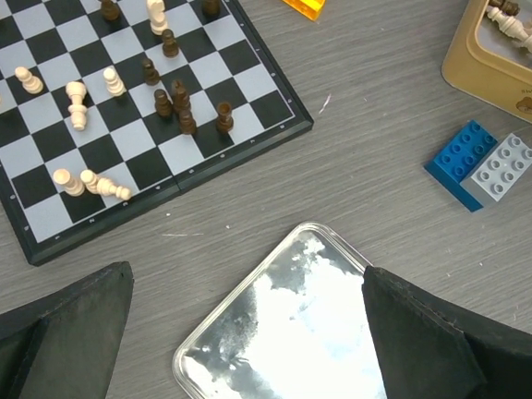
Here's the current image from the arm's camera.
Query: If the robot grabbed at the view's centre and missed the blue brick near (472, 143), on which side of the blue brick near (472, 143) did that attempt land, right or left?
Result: Left
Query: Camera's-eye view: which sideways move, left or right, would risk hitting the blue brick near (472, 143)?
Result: Right
